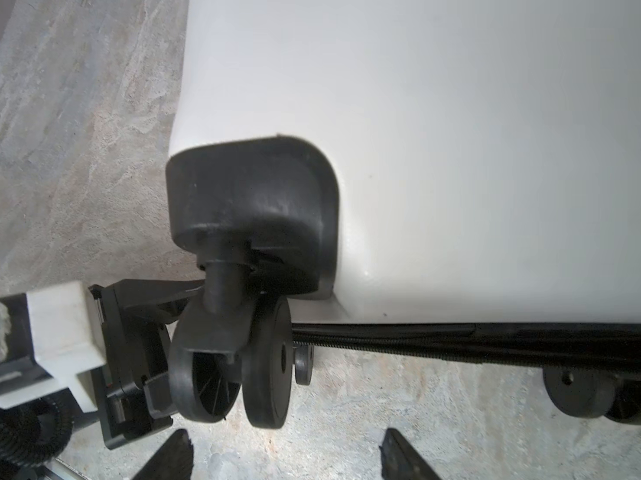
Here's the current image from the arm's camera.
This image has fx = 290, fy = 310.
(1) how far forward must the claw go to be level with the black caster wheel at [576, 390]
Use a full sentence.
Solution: Projected onto the approach axis, the distance from the fingertips to the black caster wheel at [576, 390] comes to 4.0 inches.
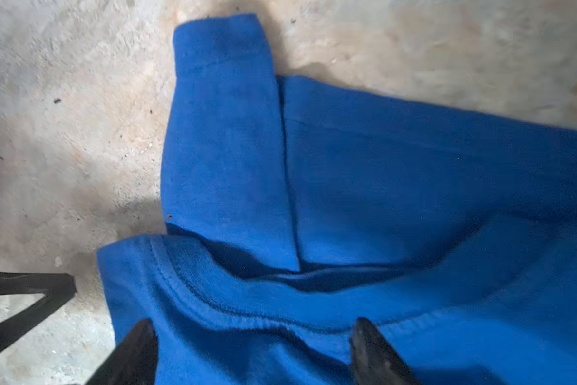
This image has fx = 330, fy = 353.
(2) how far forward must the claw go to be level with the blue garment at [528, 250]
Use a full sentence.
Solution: Projected onto the approach axis, the distance from the fingertips to the blue garment at [528, 250] comes to 1.0 inches.
